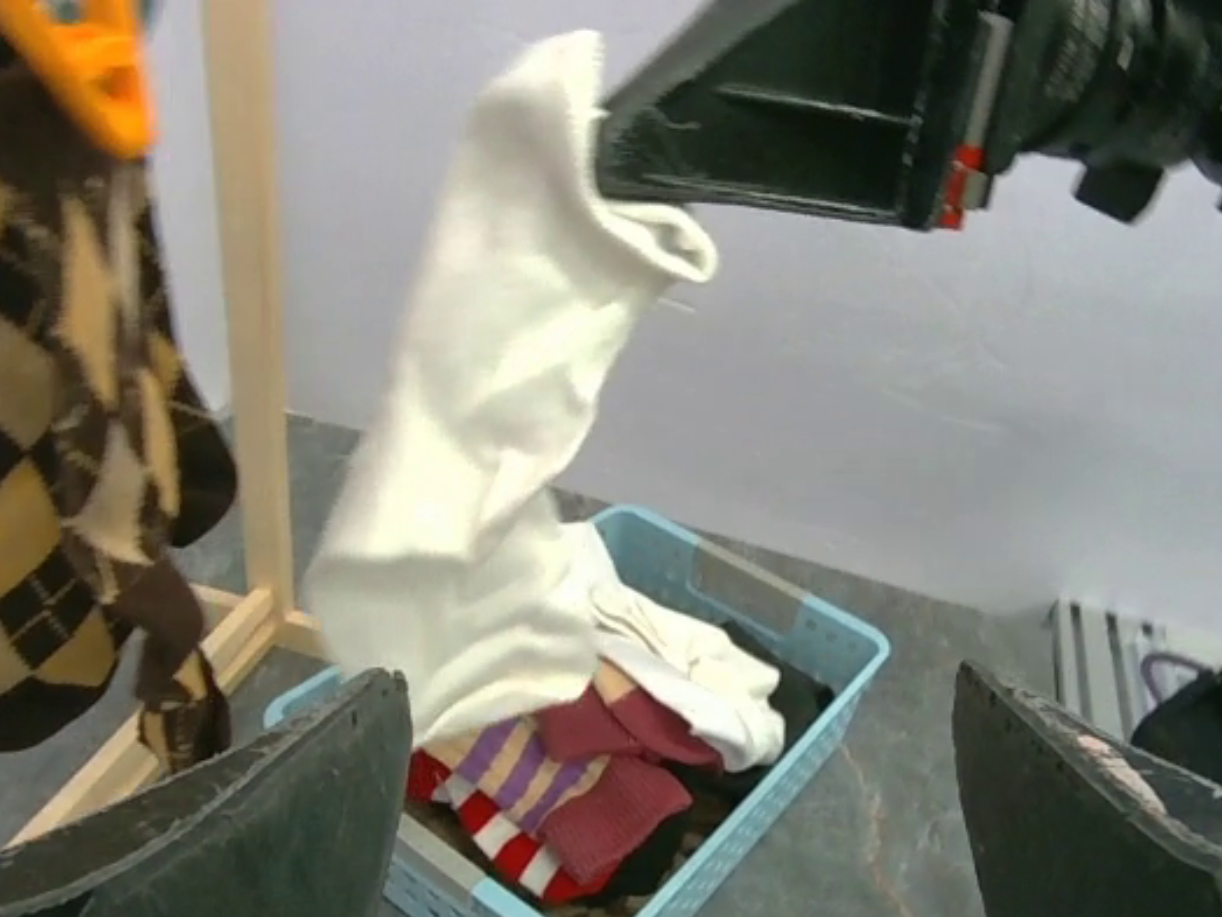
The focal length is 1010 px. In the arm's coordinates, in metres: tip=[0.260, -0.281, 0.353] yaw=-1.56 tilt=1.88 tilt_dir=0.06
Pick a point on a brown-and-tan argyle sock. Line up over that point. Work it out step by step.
Brown-and-tan argyle sock: at (96, 472)
Going straight down, the gripper lands: below the picture
Error right in the picture: about -0.156 m
Error up in the picture: about 0.131 m
Picture right, in the arm's axes = (cos(yaw), sin(yaw)) = (cos(-1.56), sin(-1.56)) = (0.011, -1.000)
Picture up, in the arm's axes = (-sin(yaw), cos(yaw)) = (1.000, 0.011)
Move = error right * picture right + error up * picture up = -0.156 * (0.011, -1.000) + 0.131 * (1.000, 0.011) = (0.129, 0.157) m
New position = tip + move = (0.260, -0.281) + (0.129, 0.157) = (0.389, -0.124) m
Distance to move = sqrt(0.129^2 + 0.157^2) = 0.203 m
Already lined up (within 0.02 m)? 0.203 >= 0.02, so no
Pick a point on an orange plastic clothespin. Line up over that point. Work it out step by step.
Orange plastic clothespin: at (82, 52)
Going straight down, the gripper lands: below the picture
Error right in the picture: about -0.144 m
Error up in the picture: about 0.137 m
Picture right, in the arm's axes = (cos(yaw), sin(yaw)) = (cos(-1.56), sin(-1.56)) = (0.011, -1.000)
Picture up, in the arm's axes = (-sin(yaw), cos(yaw)) = (1.000, 0.011)
Move = error right * picture right + error up * picture up = -0.144 * (0.011, -1.000) + 0.137 * (1.000, 0.011) = (0.135, 0.146) m
New position = tip + move = (0.260, -0.281) + (0.135, 0.146) = (0.395, -0.135) m
Distance to move = sqrt(0.135^2 + 0.146^2) = 0.199 m
Already lined up (within 0.02 m)? 0.199 >= 0.02, so no
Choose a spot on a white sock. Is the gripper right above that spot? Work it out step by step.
White sock: at (446, 596)
Going straight down, the gripper lands: below the picture
Error right in the picture: about -0.055 m
Error up in the picture: about 0.107 m
Picture right, in the arm's axes = (cos(yaw), sin(yaw)) = (cos(-1.56), sin(-1.56)) = (0.011, -1.000)
Picture up, in the arm's axes = (-sin(yaw), cos(yaw)) = (1.000, 0.011)
Move = error right * picture right + error up * picture up = -0.055 * (0.011, -1.000) + 0.107 * (1.000, 0.011) = (0.106, 0.056) m
New position = tip + move = (0.260, -0.281) + (0.106, 0.056) = (0.366, -0.225) m
Distance to move = sqrt(0.106^2 + 0.056^2) = 0.120 m
Lined up (within 0.02 m)? 0.120 >= 0.02, so no
